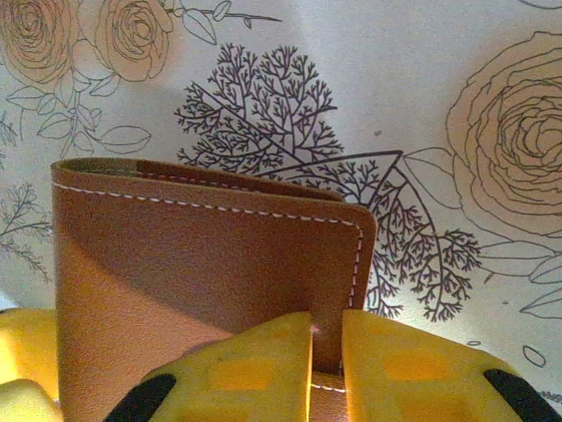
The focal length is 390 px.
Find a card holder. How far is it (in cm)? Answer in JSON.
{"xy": [178, 257], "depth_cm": 8.6}
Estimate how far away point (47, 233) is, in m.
0.14
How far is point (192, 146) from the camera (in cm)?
10.6
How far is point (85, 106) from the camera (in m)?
0.12
